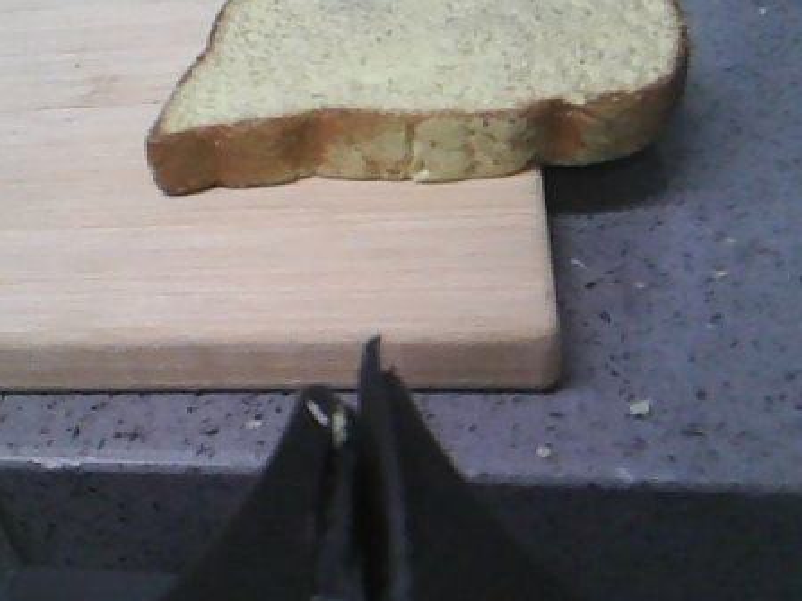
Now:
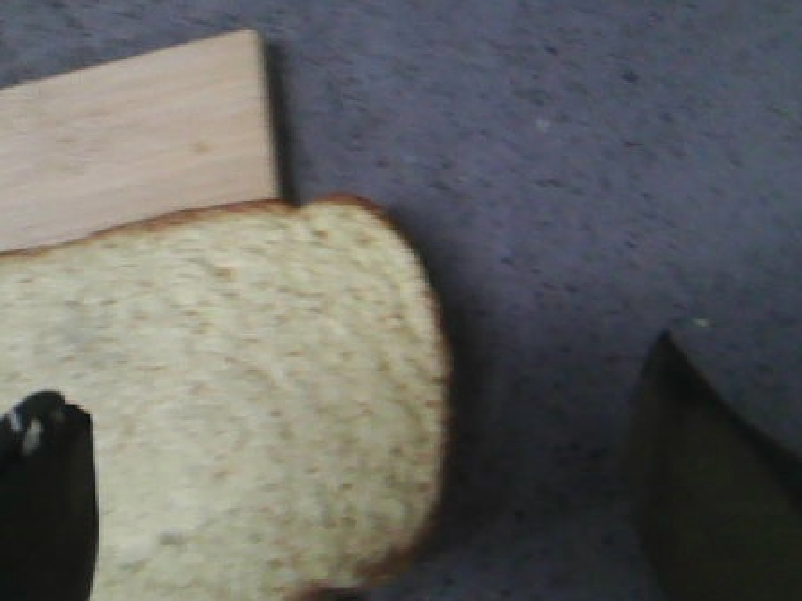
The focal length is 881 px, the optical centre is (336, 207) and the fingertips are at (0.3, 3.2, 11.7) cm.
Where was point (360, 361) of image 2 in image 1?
[600, 16]
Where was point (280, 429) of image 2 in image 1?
[524, 37]
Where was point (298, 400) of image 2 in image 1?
[542, 27]
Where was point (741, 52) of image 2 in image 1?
out of view
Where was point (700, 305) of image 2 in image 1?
out of view
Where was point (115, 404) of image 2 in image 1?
[380, 25]
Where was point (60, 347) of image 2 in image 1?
[339, 4]
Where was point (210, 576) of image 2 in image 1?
[449, 90]
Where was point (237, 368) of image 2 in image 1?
[489, 14]
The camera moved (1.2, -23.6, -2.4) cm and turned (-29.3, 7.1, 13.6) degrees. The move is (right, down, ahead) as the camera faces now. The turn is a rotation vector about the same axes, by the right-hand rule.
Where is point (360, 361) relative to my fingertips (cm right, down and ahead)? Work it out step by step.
In image 1: (600, 16)
Lens distortion: small
With the camera's turn undone = (600, 16) rotated by (29.3, -7.1, -13.6) degrees = (417, -622)
Disparity in y = -622 - 361 = -983 px
Pixels from centre = -622 - 207 = -829 px
Depth = (focal length * move down - pixels from centre * move ahead) / disparity = (881 * (-23.6) - (-829) * (-2.4)) / (-983) = (-20791.6 - 1989.6) / (-983) = -22781.2 / (-983) = 23.2 cm
Right of the camera = (x - centre x) * depth / focal length = (360 - 336) * 23.2 / 881 = 0.6 cm
Down from the camera = (y - centre y) * depth / focal length = (361 - 207) * 23.2 / 881 = 4.1 cm
Offset = (right, down, depth) - fingertips = (0.6, 4.1, 23.2) - (0.3, 3.2, 11.7) = (0.3, 0.9, 11.5) cm
Between the fingers? no
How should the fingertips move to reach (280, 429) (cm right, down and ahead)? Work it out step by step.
In image 1: (524, 37)
Lens distortion: small
With the camera's turn undone = (524, 37) rotated by (29.3, -7.1, -13.6) degrees = (327, -567)
Disparity in y = -567 - 429 = -996 px
Pixels from centre = -567 - 207 = -774 px
Depth = (focal length * move down - pixels from centre * move ahead) / disparity = (881 * (-23.6) - (-774) * (-2.4)) / (-996) = (-20791.6 - 1857.6) / (-996) = -22649.2 / (-996) = 22.7 cm
Right of the camera = (x - centre x) * depth / focal length = (280 - 336) * 22.7 / 881 = -1.4 cm
Down from the camera = (y - centre y) * depth / focal length = (429 - 207) * 22.7 / 881 = 5.7 cm
Offset = (right, down, depth) - fingertips = (-1.4, 5.7, 22.7) - (0.3, 3.2, 11.7) = (-1.7, 2.5, 11.0) cm
Between the fingers? no
